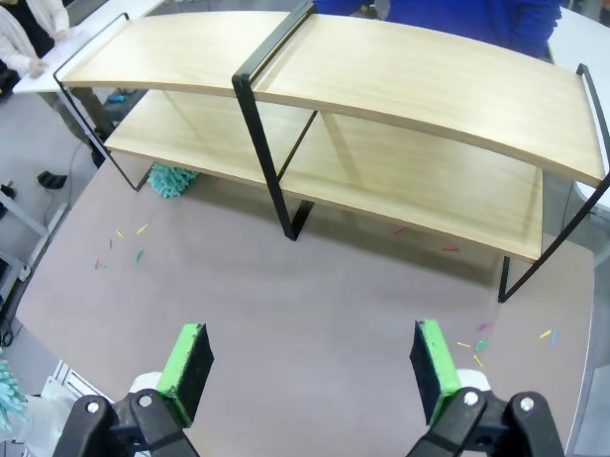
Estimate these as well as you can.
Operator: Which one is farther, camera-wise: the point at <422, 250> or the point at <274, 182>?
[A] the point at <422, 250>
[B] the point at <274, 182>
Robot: [A]
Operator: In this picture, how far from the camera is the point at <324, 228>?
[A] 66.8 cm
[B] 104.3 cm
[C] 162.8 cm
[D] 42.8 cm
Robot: [A]
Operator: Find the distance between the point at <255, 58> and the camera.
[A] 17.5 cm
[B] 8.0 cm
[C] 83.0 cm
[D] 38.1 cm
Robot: [D]
